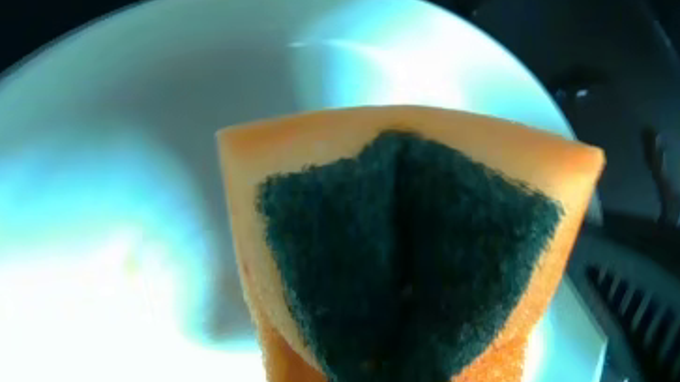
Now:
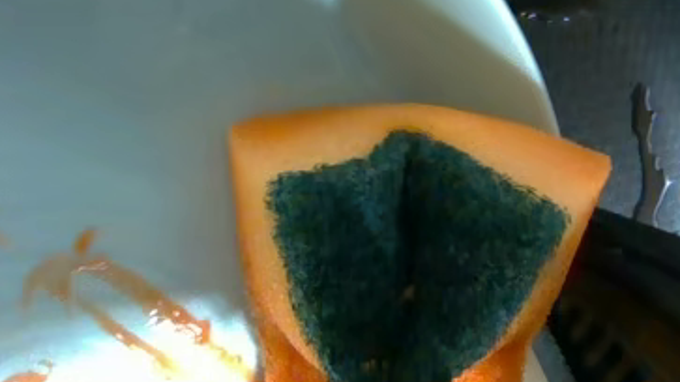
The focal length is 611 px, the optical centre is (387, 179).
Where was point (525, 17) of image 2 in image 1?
[557, 94]
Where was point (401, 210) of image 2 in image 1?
moved
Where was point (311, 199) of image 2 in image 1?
moved
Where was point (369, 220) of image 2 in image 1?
moved
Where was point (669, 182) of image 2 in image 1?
out of view
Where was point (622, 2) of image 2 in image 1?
[627, 76]
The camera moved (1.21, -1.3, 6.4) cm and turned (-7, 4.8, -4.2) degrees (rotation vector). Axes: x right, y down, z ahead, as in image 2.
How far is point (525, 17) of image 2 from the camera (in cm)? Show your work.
Match in image 1: (557, 94)
Lens distortion: small
Without the rotation = (557, 94) rotated by (7, -4.8, 4.2) degrees = (515, 30)
Shift in y = 30 - 17 = 13 px
Pixels from centre = 30 - 179 = -149 px
Depth = (focal length * move down - pixels from centre * move ahead) / shift = (611 * (-1.3) - (-149) * 6.4) / 13 = (-794.3 - (-953.6)) / 13 = 159.3 / 13 = 12.3 cm
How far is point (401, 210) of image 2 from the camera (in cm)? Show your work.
Match in image 1: it moved, so can't triangulate
Depth ~ 8.4 cm
